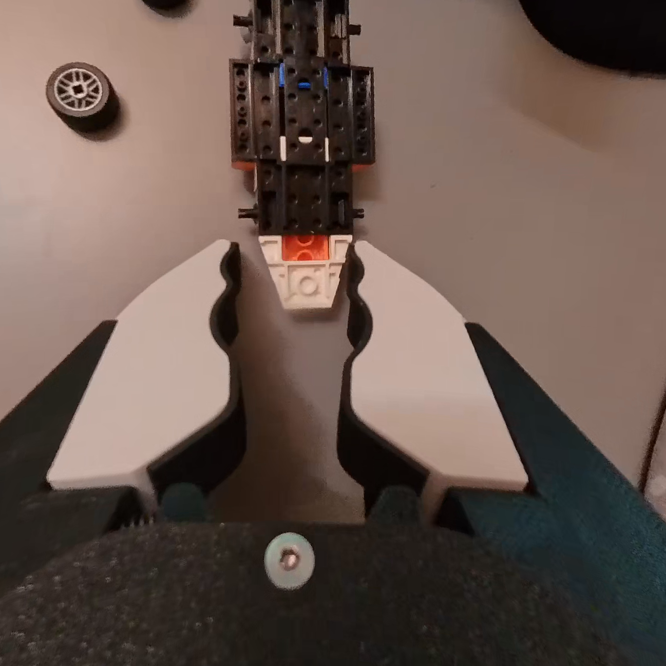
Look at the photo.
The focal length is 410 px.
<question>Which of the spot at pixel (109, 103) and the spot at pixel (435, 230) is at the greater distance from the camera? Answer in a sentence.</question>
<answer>Between the spot at pixel (109, 103) and the spot at pixel (435, 230), the object deeper in the scene is the spot at pixel (435, 230).</answer>
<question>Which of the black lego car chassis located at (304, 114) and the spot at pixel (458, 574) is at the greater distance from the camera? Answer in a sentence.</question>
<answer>Between the black lego car chassis located at (304, 114) and the spot at pixel (458, 574), the object deeper in the scene is the black lego car chassis located at (304, 114).</answer>
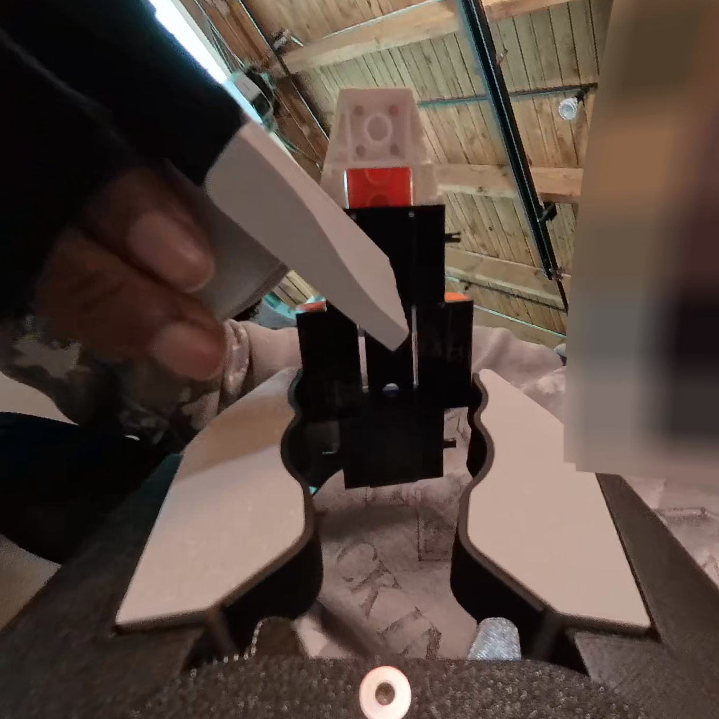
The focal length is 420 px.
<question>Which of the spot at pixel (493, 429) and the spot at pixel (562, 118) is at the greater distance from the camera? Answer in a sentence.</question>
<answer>Between the spot at pixel (493, 429) and the spot at pixel (562, 118), the object deeper in the scene is the spot at pixel (562, 118).</answer>
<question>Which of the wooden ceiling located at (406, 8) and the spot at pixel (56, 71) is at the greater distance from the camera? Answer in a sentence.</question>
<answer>Between the wooden ceiling located at (406, 8) and the spot at pixel (56, 71), the object deeper in the scene is the wooden ceiling located at (406, 8).</answer>
